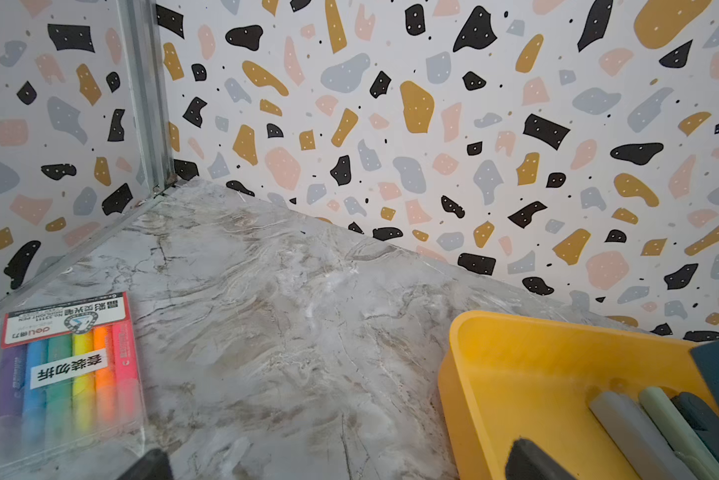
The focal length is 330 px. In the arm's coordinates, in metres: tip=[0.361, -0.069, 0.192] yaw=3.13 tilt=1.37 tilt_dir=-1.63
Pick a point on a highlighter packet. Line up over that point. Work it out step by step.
Highlighter packet: pixel (65, 389)
Going straight down, the gripper lands: below the image
Offset right in the image ≈ -0.172 m
Offset up in the image ≈ 0.106 m
Image right, in the arm's axes = (cos(yaw), sin(yaw)) = (cos(3.13), sin(3.13)) = (-1.000, 0.012)
Image up, in the arm's axes = (-sin(yaw), cos(yaw)) = (-0.012, -1.000)
Move = offset right · image right + offset up · image up = -0.172 · (-1.000, 0.012) + 0.106 · (-0.012, -1.000) = (0.171, -0.108) m
Target = tip + move = (0.361, -0.069) + (0.171, -0.108) = (0.532, -0.177) m
Length of the move = √(0.171² + (-0.108)²) = 0.202 m
Lined up before the move (within 0.02 m)? 0.202 ≥ 0.02, so no
